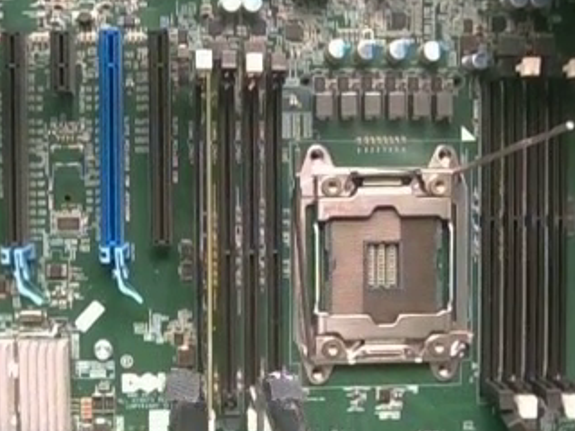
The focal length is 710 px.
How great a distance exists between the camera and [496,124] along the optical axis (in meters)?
0.323

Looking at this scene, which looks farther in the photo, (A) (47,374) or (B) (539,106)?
(B) (539,106)

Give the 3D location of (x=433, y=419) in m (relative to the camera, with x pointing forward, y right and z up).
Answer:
(0.332, 0.064, -0.091)

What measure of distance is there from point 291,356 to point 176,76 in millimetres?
132

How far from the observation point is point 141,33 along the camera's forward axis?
297 millimetres

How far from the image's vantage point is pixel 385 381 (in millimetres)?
327

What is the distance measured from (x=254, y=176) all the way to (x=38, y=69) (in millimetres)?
104

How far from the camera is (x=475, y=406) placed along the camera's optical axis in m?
0.335

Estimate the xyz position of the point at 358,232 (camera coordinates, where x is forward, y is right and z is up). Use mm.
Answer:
(316, 30, -7)

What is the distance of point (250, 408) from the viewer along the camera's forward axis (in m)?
0.305

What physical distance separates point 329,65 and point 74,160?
11.8cm

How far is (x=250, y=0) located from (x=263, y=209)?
89mm

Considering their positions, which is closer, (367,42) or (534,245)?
(367,42)

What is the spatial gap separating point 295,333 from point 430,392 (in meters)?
0.067

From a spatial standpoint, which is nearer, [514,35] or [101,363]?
[101,363]

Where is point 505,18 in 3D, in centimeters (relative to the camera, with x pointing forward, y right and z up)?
(32.4, 9.6, 8.7)

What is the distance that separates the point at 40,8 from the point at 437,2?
0.570ft

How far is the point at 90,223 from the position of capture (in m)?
0.299

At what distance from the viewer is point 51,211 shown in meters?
0.296

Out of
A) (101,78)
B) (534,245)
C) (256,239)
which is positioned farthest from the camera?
(534,245)

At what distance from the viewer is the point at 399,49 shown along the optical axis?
1.013 feet

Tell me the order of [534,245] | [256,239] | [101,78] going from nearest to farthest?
[101,78], [256,239], [534,245]

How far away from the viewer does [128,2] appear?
0.295 metres
